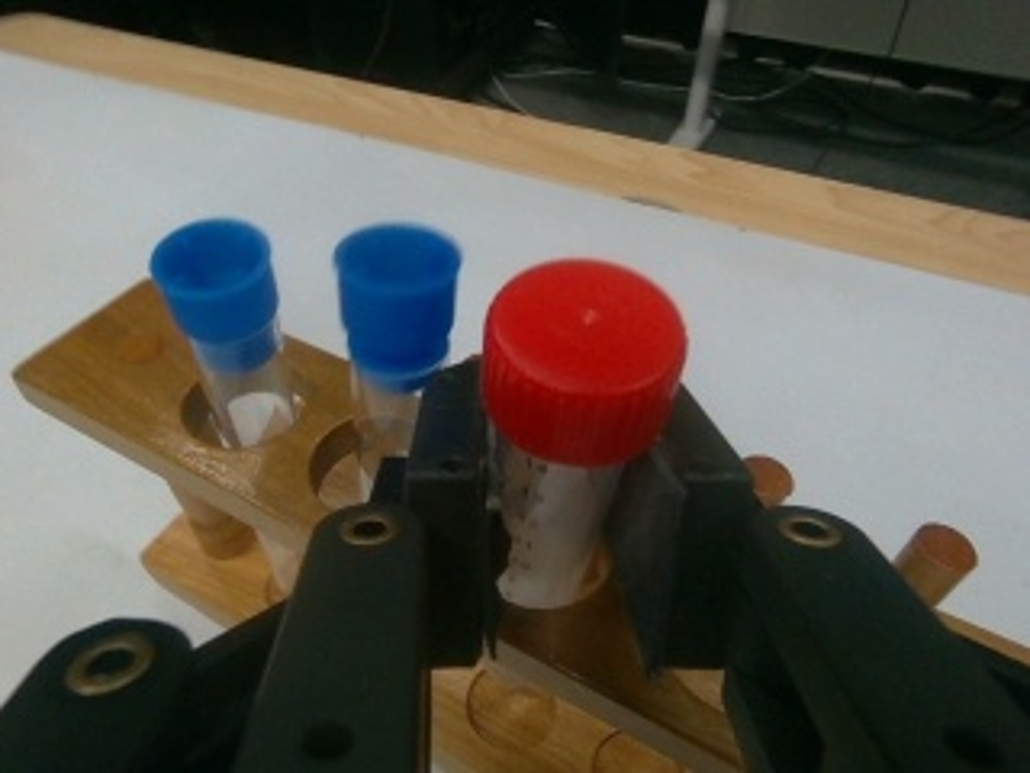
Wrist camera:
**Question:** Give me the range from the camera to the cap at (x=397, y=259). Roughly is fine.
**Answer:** 9 centimetres or so.

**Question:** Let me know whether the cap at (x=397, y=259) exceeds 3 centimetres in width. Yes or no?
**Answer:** No

